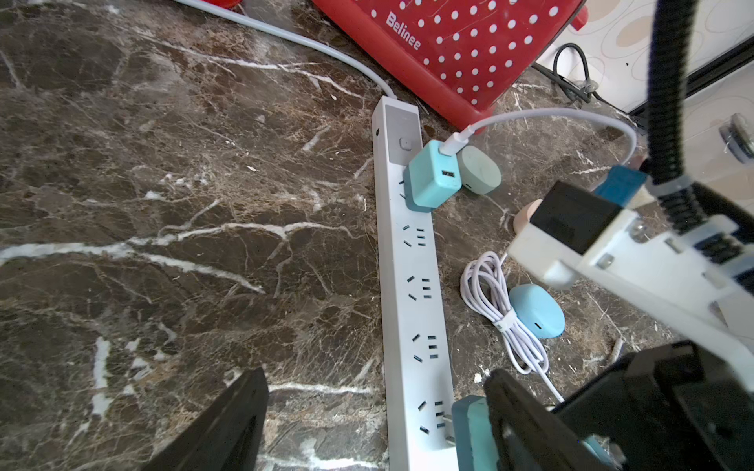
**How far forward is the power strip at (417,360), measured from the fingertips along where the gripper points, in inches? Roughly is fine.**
3

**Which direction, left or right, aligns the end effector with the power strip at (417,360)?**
right

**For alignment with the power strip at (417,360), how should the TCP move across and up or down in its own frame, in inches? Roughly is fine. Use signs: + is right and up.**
(1, -3)

